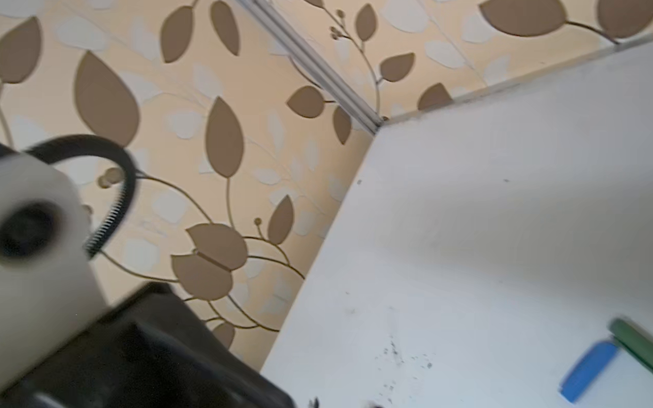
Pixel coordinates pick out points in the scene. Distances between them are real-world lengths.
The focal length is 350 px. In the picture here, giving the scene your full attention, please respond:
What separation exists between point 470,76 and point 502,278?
39.2 cm

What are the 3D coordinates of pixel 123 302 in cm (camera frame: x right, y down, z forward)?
(-9.7, 4.5, 16.6)

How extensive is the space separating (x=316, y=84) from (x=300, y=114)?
0.274ft

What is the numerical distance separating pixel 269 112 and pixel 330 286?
0.39 metres

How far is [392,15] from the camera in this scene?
62.6cm

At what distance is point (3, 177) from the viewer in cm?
10.9

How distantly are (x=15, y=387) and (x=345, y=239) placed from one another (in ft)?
1.99

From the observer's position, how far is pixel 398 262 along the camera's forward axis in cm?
54.7

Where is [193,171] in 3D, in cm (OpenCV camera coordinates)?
(-26.7, -5.9, 71.8)

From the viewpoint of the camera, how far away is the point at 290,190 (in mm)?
823

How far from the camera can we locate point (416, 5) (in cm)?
58.6

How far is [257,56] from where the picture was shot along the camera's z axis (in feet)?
2.59

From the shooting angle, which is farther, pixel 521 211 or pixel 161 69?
pixel 161 69

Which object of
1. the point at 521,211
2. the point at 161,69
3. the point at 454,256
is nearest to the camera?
the point at 521,211

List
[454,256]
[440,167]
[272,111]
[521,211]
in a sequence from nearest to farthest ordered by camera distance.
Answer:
[521,211], [454,256], [440,167], [272,111]

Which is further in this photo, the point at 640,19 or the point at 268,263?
the point at 268,263

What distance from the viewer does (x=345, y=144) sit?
899 millimetres

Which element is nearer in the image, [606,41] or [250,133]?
[606,41]

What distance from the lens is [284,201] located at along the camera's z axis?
0.81 meters

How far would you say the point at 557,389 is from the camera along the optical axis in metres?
0.29

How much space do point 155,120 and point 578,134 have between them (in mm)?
690

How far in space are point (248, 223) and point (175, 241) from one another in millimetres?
153

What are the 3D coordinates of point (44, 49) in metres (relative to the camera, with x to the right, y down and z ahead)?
(-0.464, -0.235, 0.609)
